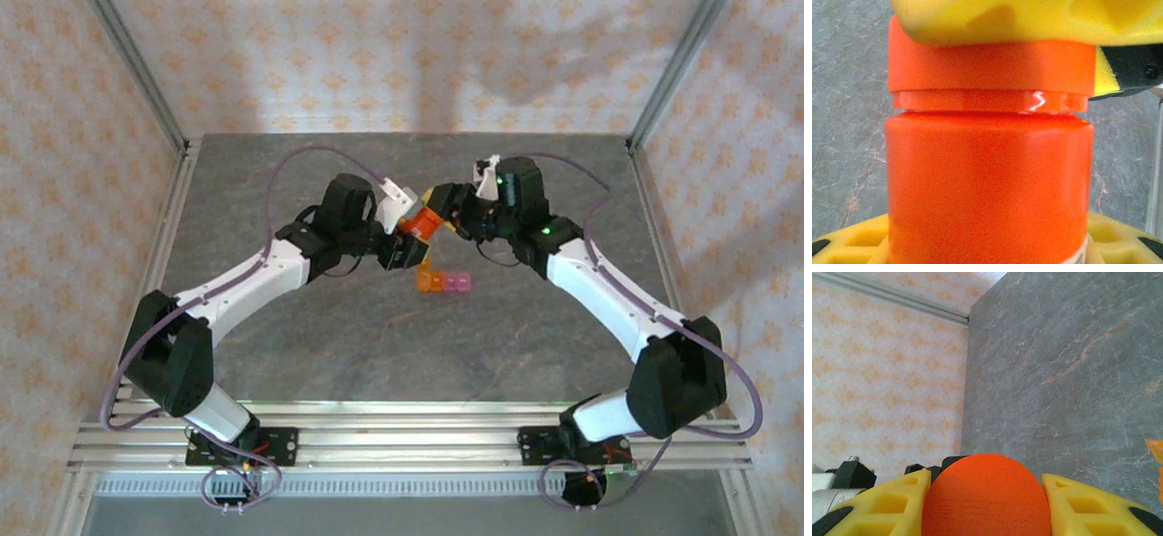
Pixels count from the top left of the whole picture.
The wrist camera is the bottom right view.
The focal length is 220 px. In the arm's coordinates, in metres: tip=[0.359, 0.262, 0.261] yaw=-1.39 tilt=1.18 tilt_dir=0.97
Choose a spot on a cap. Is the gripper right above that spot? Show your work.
Cap: at (987, 491)
Where the gripper would land: (990, 483)
Gap right in the image ≈ 0.015 m
Gap up in the image ≈ -0.001 m
Image right, in the arm's axes = (cos(yaw), sin(yaw)) = (cos(-1.39), sin(-1.39)) = (0.180, -0.984)
Image up, in the arm's axes = (-sin(yaw), cos(yaw)) = (0.984, 0.180)
Move = gap right × image right + gap up × image up = 0.015 × (0.180, -0.984) + (-0.001) × (0.984, 0.180) = (0.002, -0.015) m
Target = tip + move = (0.359, 0.262) + (0.002, -0.015) = (0.361, 0.247) m
Length of the move = √(0.002² + (-0.015)²) = 0.015 m
Lined up (within 0.02 m)? 0.015 < 0.02, so yes
